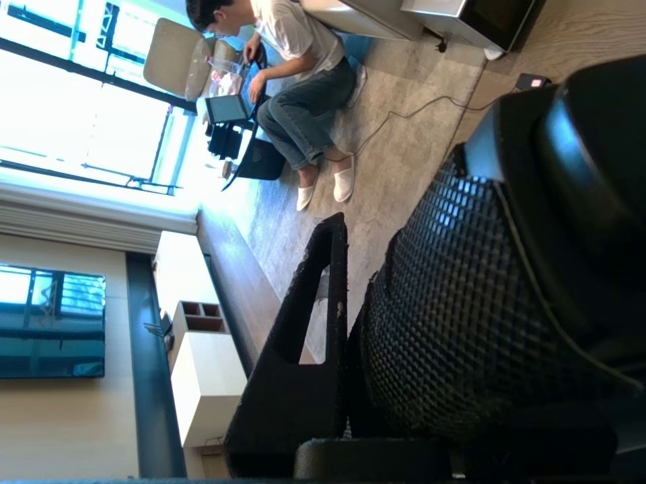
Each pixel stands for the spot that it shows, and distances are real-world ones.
Distance of pixel [542, 20] relative to pixel [89, 130]? Answer: The direct distance between pixel [89, 130] and pixel [542, 20] works out to 4.12 m.
Find the distance between pixel [252, 87] and pixel [81, 224]. Answer: The Euclidean distance from pixel [252, 87] to pixel [81, 224] measures 2.69 m.
Tell me if pixel [89, 130] is nearer to the camera than 2 m. Answer: no
What's the distance to pixel [579, 33] from the camera position? Answer: From the viewpoint of this photo, pixel [579, 33] is 1.31 m away.
Depth comparison between pixel [542, 20] and pixel [81, 224]: which is farther? Answer: As for pixel [542, 20] and pixel [81, 224], the farther away is pixel [81, 224].
What's the 3D distance pixel [152, 405] to pixel [579, 33]? Answer: The distance separating pixel [152, 405] and pixel [579, 33] is roughly 2.94 m.
How far is pixel [252, 87] from where the picture was taken? Answer: In this image, the depth of pixel [252, 87] is roughly 2.23 m.
